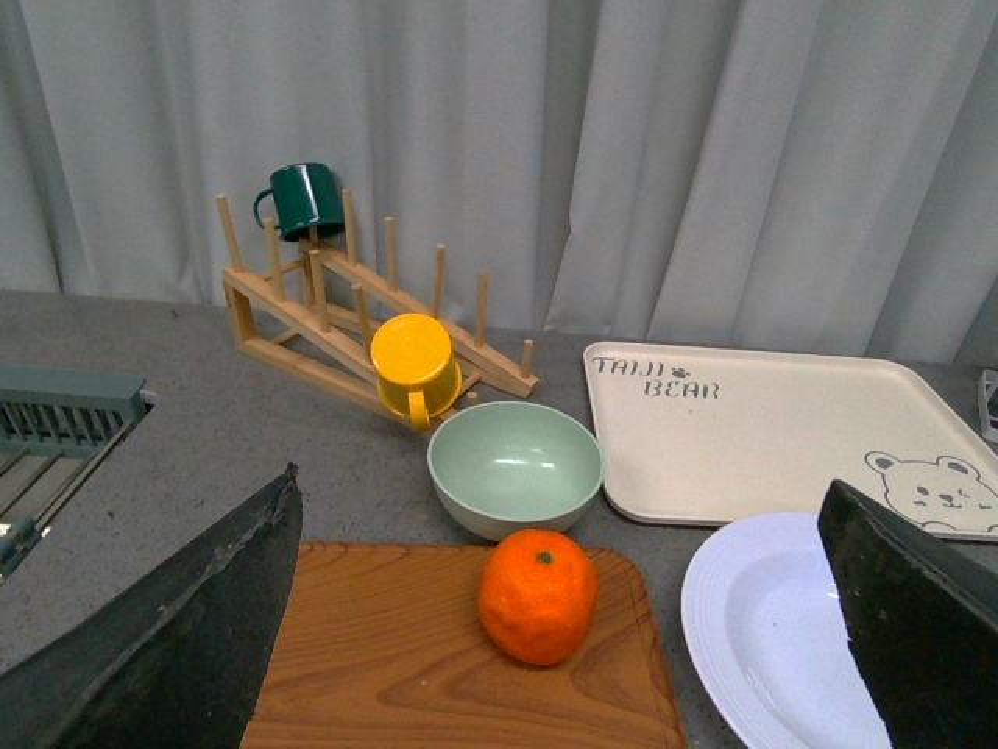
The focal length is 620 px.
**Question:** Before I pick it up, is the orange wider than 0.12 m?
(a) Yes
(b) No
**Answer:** b

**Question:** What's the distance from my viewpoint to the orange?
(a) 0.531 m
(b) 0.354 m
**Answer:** b

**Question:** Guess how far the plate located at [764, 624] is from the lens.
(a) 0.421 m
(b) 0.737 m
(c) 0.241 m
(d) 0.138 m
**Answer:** a

